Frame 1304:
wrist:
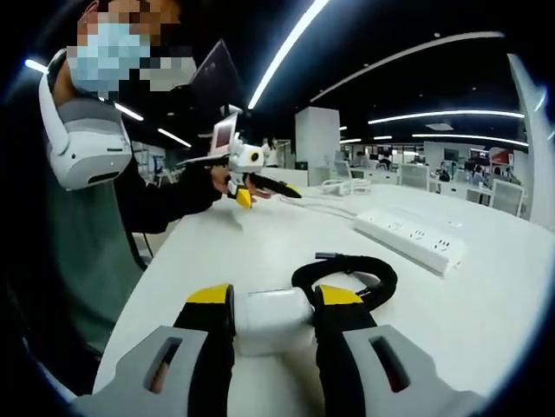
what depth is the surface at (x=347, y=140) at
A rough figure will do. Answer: 220 inches.
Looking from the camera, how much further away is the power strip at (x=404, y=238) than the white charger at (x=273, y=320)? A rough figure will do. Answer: 5 inches.
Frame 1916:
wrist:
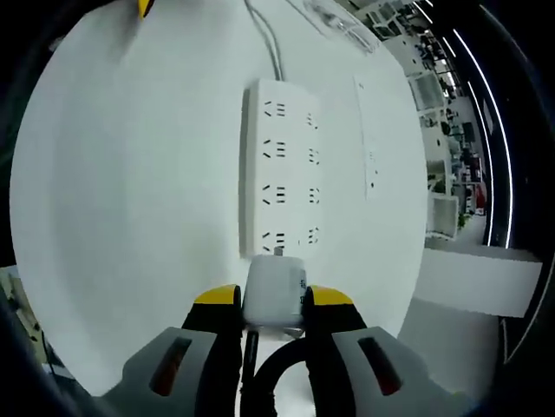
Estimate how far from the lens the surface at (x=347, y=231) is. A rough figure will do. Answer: 11 inches.
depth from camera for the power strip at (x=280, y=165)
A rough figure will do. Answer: 7 inches.
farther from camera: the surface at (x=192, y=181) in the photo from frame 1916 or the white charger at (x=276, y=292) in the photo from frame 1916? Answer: The surface at (x=192, y=181) in the photo from frame 1916.
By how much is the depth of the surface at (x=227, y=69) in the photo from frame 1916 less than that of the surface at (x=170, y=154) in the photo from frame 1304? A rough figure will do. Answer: 191 inches.
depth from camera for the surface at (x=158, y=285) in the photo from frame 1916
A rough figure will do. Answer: 6 inches.
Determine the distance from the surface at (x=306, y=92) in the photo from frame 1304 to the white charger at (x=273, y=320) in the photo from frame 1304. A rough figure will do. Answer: 197 inches.
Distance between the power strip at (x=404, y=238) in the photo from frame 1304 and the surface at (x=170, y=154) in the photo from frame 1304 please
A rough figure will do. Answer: 246 inches.
